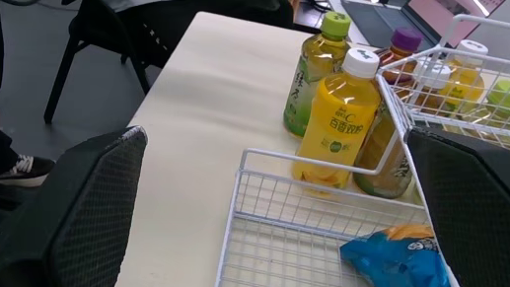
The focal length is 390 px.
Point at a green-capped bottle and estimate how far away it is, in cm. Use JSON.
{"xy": [323, 51], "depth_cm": 40.4}
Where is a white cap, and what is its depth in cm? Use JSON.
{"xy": [360, 61], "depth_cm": 32.6}
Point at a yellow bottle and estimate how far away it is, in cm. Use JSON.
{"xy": [466, 86], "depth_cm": 34.9}
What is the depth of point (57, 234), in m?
0.06
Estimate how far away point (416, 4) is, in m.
1.21
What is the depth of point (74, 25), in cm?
121.6
